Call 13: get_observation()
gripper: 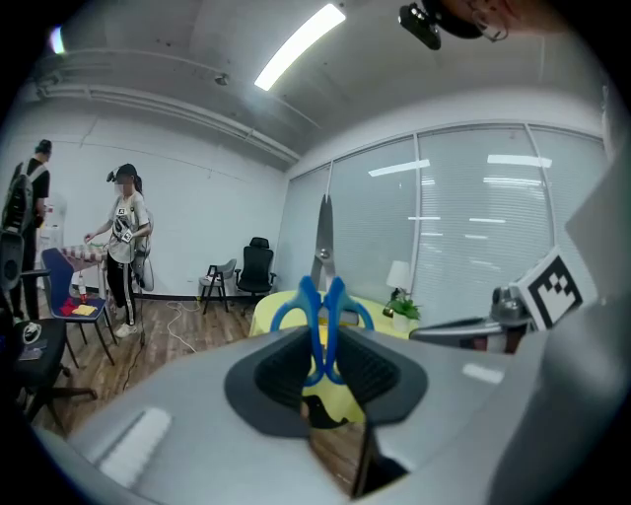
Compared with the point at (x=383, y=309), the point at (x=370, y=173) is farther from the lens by 0.397m.
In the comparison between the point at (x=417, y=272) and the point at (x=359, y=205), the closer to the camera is the point at (x=417, y=272).
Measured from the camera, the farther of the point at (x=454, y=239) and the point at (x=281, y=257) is the point at (x=281, y=257).
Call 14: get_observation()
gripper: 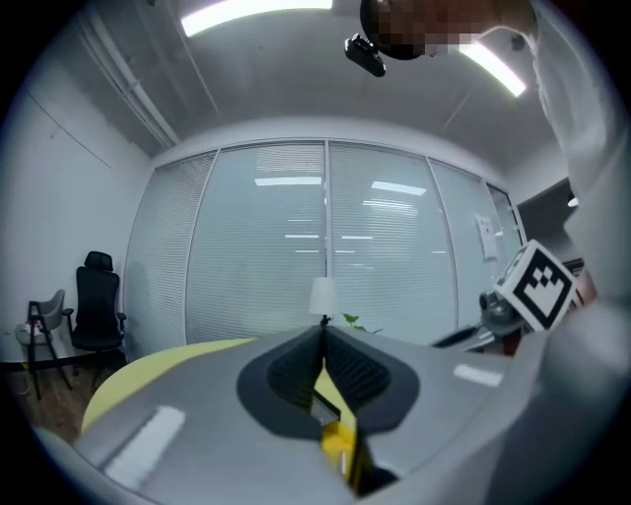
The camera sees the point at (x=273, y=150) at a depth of 1.194m.
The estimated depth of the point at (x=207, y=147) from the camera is 1.202m.
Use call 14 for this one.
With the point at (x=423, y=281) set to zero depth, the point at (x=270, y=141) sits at 0.241m.
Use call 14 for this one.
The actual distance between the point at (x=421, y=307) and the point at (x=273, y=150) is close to 1.802m.
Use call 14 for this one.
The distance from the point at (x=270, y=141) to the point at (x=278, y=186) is 0.575m.
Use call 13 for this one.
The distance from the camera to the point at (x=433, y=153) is 0.962m.
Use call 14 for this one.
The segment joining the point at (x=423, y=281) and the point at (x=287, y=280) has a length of 0.981m.
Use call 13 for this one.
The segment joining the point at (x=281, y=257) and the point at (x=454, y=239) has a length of 2.266m.
